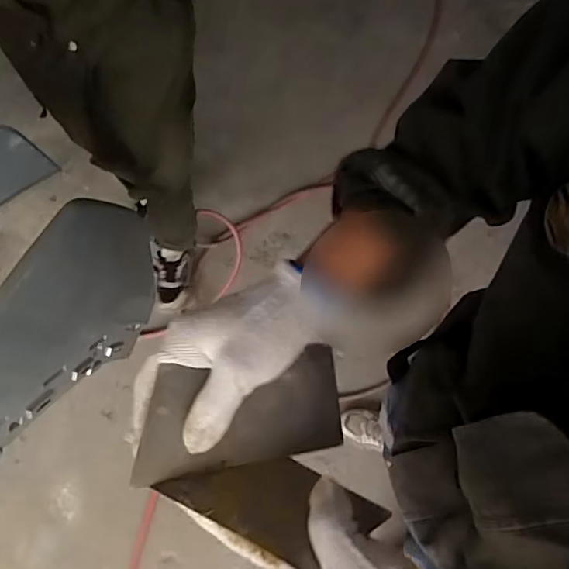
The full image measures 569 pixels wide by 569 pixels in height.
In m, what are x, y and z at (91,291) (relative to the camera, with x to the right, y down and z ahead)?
(-0.377, 0.013, 1.028)

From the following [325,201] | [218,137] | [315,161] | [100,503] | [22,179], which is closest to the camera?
[22,179]

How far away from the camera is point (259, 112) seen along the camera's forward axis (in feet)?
6.142

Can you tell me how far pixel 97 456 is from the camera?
4.563 ft

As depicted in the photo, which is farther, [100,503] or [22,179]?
[100,503]

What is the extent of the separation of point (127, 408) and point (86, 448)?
0.142m

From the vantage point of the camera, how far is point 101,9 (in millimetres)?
884

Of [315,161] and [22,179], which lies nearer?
[22,179]

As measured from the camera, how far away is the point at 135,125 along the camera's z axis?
44.17 inches

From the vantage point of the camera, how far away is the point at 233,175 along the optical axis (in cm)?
172.3

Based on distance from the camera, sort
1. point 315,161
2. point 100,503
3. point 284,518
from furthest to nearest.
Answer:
point 315,161
point 100,503
point 284,518

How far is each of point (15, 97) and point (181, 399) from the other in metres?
1.858

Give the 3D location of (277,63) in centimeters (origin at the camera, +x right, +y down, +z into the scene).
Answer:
(-2.5, -74.7, 177.9)

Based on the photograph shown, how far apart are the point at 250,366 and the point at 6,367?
1.076 metres

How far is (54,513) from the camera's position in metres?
1.335

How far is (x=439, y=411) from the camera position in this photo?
468 mm

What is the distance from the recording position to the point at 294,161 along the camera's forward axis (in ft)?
6.644

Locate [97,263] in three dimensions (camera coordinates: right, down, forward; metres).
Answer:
(-0.358, -0.039, 1.005)

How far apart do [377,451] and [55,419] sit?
0.847 metres

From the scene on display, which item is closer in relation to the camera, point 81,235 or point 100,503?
point 81,235

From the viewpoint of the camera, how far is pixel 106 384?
142.9cm

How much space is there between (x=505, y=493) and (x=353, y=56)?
1793 millimetres

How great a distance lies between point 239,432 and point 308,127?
1768 mm
